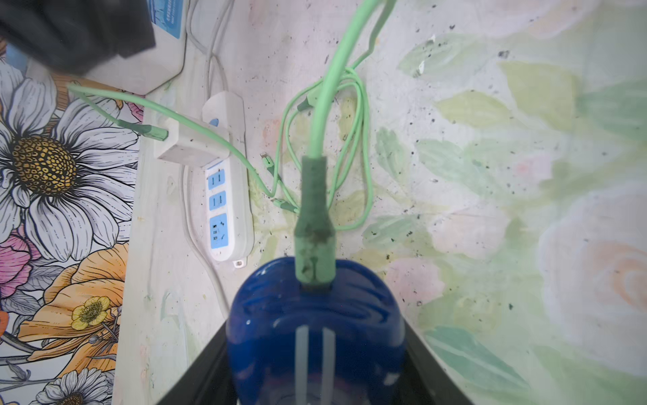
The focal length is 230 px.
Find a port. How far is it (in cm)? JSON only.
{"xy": [219, 232], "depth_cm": 26.4}
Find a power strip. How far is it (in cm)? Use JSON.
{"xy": [223, 113], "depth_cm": 28.0}
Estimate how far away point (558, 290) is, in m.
0.126
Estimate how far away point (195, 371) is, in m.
0.058
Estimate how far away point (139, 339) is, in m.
0.431
